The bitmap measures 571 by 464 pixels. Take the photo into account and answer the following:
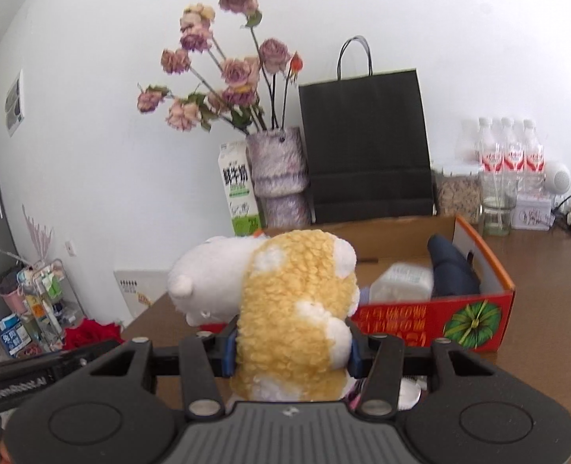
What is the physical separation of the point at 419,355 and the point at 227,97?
22.19 inches

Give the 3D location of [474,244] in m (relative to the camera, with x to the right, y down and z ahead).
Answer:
(0.240, 0.012, 0.317)

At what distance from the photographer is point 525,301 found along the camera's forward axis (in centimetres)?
27.2

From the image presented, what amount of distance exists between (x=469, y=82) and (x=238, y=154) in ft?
1.941

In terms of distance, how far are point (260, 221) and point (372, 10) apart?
2.011 ft

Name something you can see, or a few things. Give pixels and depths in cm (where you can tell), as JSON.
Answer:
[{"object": "plush toy", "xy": [288, 302], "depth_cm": 10.6}, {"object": "tabletop", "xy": [558, 283]}, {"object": "box", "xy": [484, 258], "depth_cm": 28.1}]

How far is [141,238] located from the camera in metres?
1.041

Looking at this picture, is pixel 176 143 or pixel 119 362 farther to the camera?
pixel 176 143

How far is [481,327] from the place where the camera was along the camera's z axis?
0.217 metres

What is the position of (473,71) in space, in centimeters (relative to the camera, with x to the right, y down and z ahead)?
(43.4, -38.8, 50.7)

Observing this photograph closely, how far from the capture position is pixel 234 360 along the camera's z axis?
0.320 feet

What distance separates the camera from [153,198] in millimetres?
951

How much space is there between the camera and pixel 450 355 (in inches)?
2.93

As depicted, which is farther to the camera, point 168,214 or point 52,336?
point 52,336

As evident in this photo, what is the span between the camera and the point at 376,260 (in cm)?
46.6

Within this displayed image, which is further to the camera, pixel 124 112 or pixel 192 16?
pixel 124 112

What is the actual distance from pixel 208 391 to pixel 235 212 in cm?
68.7

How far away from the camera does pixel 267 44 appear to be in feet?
1.604
